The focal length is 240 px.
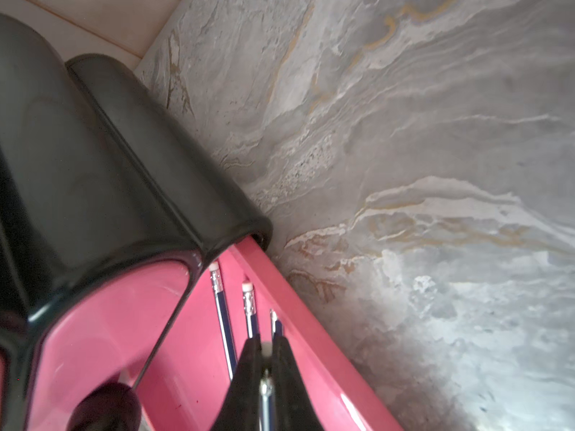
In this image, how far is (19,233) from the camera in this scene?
67 millimetres

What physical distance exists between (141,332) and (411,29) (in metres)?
0.181

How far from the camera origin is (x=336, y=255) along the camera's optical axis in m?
0.146

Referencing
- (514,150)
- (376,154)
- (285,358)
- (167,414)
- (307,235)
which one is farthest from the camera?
(167,414)

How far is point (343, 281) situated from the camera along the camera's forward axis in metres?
0.146

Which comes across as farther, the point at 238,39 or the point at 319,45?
the point at 238,39

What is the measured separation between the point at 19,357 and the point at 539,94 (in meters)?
0.191

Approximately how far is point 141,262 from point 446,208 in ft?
0.425

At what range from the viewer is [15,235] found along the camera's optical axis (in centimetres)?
6.6

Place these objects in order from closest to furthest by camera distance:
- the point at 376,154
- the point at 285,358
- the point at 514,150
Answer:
the point at 285,358
the point at 514,150
the point at 376,154

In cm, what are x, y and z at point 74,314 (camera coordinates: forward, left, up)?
(6.6, 6.3, -2.7)

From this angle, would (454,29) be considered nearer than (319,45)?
Yes

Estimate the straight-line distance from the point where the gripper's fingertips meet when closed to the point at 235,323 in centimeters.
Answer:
8.6

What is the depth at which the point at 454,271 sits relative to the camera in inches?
4.67

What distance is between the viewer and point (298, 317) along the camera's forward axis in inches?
4.96

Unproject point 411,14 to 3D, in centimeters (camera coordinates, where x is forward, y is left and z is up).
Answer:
(11.7, -5.8, 8.8)

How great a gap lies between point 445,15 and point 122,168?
15.6 centimetres

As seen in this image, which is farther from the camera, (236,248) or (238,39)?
(238,39)

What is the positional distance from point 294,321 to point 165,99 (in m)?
0.211

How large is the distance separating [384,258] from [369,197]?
0.031 m

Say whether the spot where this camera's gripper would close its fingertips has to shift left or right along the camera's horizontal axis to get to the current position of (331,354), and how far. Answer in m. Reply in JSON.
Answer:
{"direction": "right", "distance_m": 0.029}

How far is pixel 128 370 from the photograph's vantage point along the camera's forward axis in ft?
0.394

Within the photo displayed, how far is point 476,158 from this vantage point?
0.365 feet

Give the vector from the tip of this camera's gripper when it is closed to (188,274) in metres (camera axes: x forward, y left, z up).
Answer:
(0.008, 0.036, 0.025)

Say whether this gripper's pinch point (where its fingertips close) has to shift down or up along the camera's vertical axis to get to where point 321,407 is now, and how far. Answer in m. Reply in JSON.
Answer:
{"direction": "down", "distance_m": 0.056}

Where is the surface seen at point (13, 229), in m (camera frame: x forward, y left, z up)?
(0.067, 0.084, -0.004)

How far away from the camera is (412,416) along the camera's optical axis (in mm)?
134
